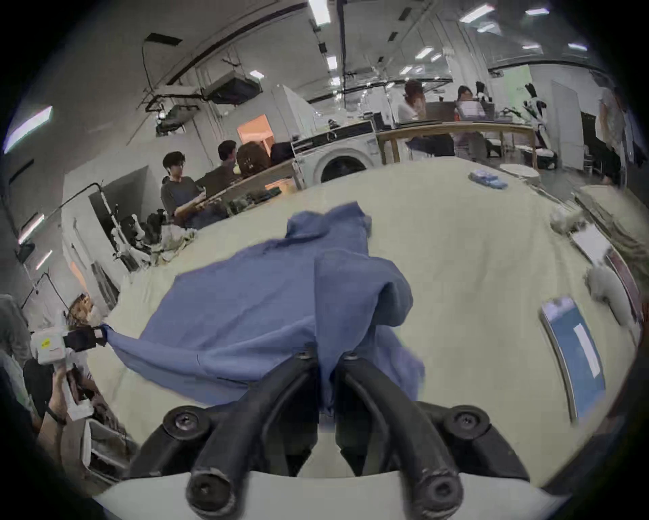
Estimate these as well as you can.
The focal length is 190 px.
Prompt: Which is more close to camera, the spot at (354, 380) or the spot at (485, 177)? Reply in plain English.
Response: Out of the spot at (354, 380) and the spot at (485, 177), closest to the camera is the spot at (354, 380).

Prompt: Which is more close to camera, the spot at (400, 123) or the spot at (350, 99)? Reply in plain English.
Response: Out of the spot at (400, 123) and the spot at (350, 99), closest to the camera is the spot at (400, 123).

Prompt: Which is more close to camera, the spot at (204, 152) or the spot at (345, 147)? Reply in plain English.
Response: Out of the spot at (204, 152) and the spot at (345, 147), closest to the camera is the spot at (345, 147).

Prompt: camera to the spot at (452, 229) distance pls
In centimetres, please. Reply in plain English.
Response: The camera depth at the spot at (452, 229) is 31.2 cm.

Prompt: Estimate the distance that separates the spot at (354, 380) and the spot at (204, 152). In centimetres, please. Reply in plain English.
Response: Measured in 3D, the distance from the spot at (354, 380) to the spot at (204, 152) is 703.2 cm.

